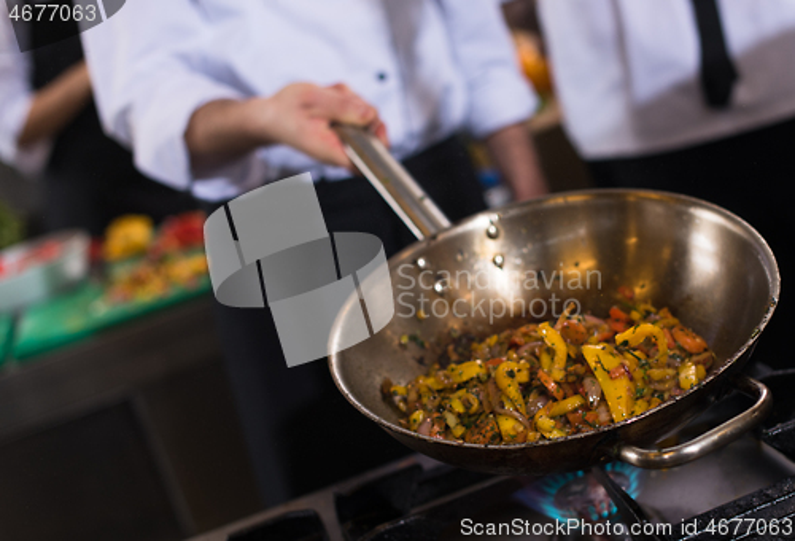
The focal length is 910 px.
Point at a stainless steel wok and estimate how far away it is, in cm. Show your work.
Position in the image: (568, 245)
Endpoints: (352, 299), (771, 312)
Size in the image = √((771 - 352)² + (312 - 299)²) = 419 px
Actual size ≈ 30.0 cm
Depth = focal length × actual size / size in the image = 910 × 30.0 / 419 = 65.2 cm
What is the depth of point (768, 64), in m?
0.839
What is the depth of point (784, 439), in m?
0.584
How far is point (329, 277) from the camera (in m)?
0.769
